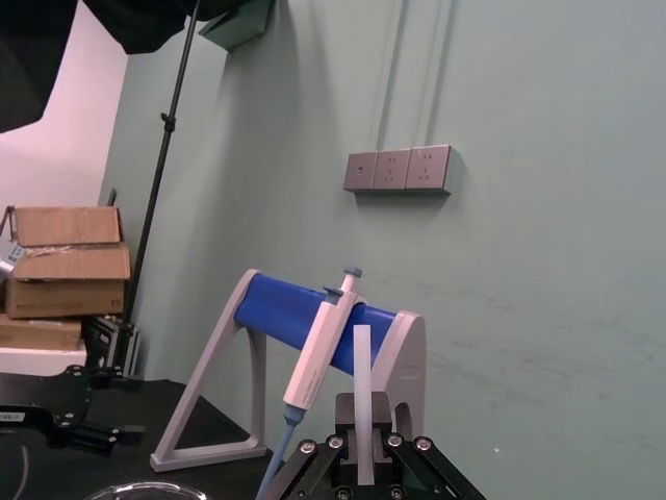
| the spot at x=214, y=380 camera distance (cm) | 128.5 |
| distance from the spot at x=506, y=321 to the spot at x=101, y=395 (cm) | 71.5 |
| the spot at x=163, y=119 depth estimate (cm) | 112.2 |
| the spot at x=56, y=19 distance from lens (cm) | 114.2 |
